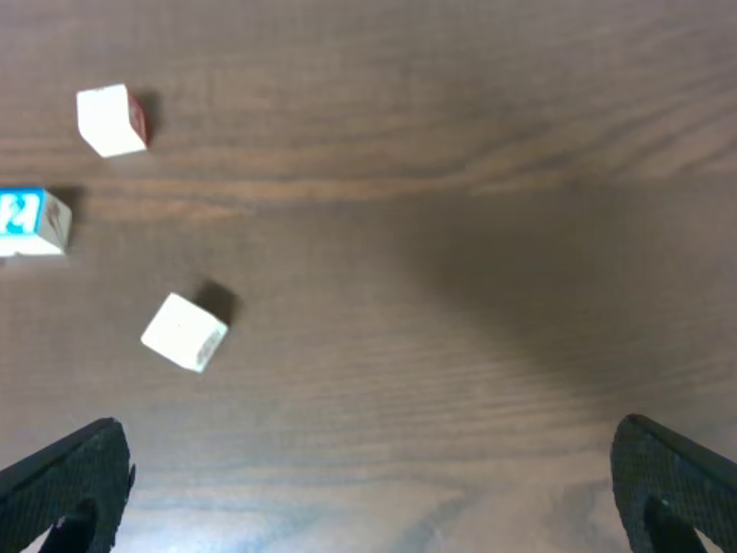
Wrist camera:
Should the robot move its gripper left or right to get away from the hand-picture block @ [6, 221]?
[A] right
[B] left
A

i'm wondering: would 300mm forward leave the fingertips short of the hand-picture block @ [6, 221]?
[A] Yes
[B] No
B

